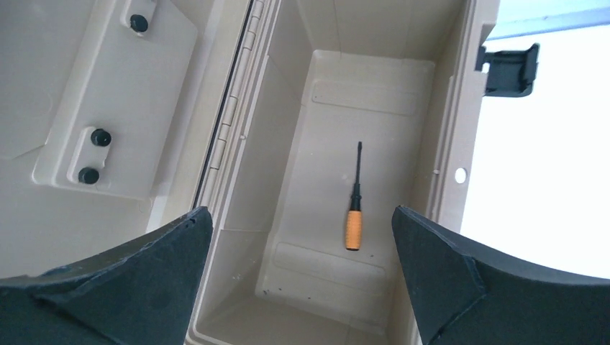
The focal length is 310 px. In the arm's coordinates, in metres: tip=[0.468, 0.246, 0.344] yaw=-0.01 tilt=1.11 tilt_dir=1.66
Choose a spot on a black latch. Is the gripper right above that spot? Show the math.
Black latch: pixel (509, 68)
Spot straight below the gripper: (347, 233)
Error right in the picture ≈ 0.182 m
Error up in the picture ≈ 0.164 m
Picture right, in the arm's axes = (cos(yaw), sin(yaw)) = (cos(-0.01), sin(-0.01)) = (1.000, -0.010)
Picture up, in the arm's axes = (-sin(yaw), cos(yaw)) = (0.010, 1.000)
Move = error right × picture right + error up × picture up = 0.182 × (1.000, -0.010) + 0.164 × (0.010, 1.000) = (0.184, 0.162) m
Target = tip + move = (0.468, 0.246) + (0.184, 0.162) = (0.652, 0.408) m
Length of the move = √(0.184² + 0.162²) = 0.245 m
Lined up (within 0.02 m)? 0.245 ≥ 0.02, so no
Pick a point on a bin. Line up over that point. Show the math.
Bin: pixel (450, 137)
Spot straight below the gripper: (347, 233)
Error right in the picture ≈ 0.109 m
Error up in the picture ≈ 0.082 m
Picture right, in the arm's axes = (cos(yaw), sin(yaw)) = (cos(-0.01), sin(-0.01)) = (1.000, -0.010)
Picture up, in the arm's axes = (-sin(yaw), cos(yaw)) = (0.010, 1.000)
Move = error right × picture right + error up × picture up = 0.109 × (1.000, -0.010) + 0.082 × (0.010, 1.000) = (0.110, 0.081) m
Target = tip + move = (0.468, 0.246) + (0.110, 0.081) = (0.578, 0.327) m
Length of the move = √(0.110² + 0.081²) = 0.137 m
Lined up before moving (within 0.02 m)? 0.137 ≥ 0.02, so no
